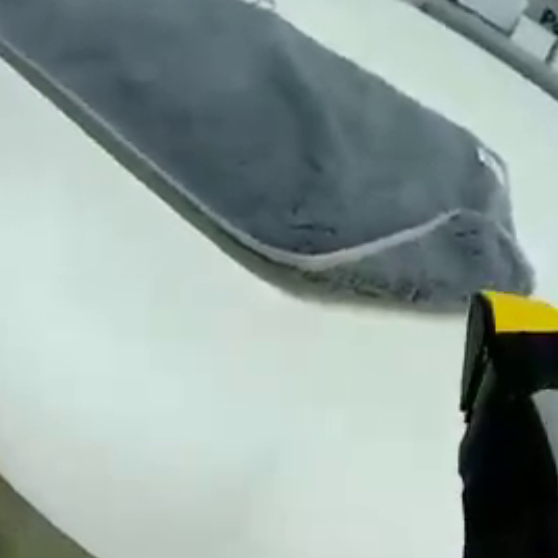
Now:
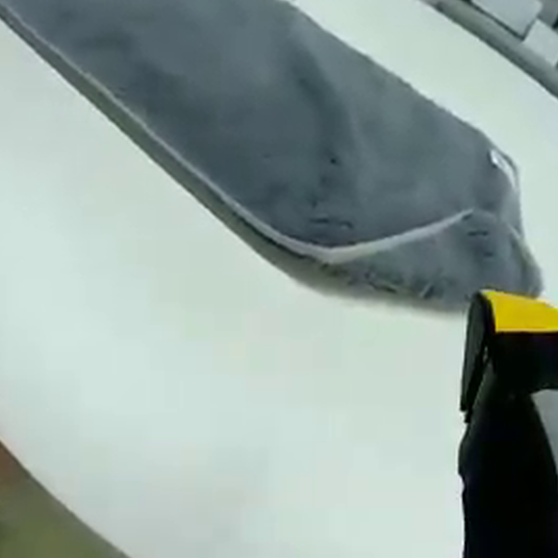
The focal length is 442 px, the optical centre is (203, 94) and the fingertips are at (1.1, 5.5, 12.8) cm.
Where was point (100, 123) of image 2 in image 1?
[81, 139]
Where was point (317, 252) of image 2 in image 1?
[298, 260]
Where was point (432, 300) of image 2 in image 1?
[419, 303]
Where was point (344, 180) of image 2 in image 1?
[326, 184]
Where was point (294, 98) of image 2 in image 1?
[272, 104]
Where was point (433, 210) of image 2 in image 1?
[419, 212]
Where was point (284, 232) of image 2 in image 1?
[264, 240]
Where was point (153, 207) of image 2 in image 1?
[132, 220]
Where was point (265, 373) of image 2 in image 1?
[249, 383]
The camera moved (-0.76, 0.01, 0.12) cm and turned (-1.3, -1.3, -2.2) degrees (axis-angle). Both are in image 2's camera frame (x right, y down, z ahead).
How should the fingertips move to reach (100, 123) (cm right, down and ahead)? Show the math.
In image 1: (81, 139)
Lens distortion: too large to triangulate
Depth by eye ≈ 24.8 cm
Right of the camera = (x - centre x) * depth / focal length = (100 - 203) * 24.8 / 442 = -5.8 cm
Down from the camera = (y - centre y) * depth / focal length = (123 - 94) * 24.8 / 442 = 1.6 cm
From the fingertips = (right, down, depth) - fingertips = (-5.8, 1.6, 24.8) - (1.1, 5.5, 12.8) = (-6.9, -3.9, 12.0) cm
Is that point where the fingertips would close? no
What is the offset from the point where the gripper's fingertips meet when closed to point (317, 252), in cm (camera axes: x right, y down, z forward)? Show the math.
In image 1: (298, 260)
Lens distortion: too large to triangulate
Depth by eye ≈ 20.2 cm
Right of the camera ≈ 5.6 cm
Down from the camera ≈ 7.8 cm
From the fingertips = (right, down, depth) - fingertips = (5.6, 7.8, 20.2) - (1.1, 5.5, 12.8) = (4.5, 2.3, 7.4) cm
Is that point where the fingertips would close? no
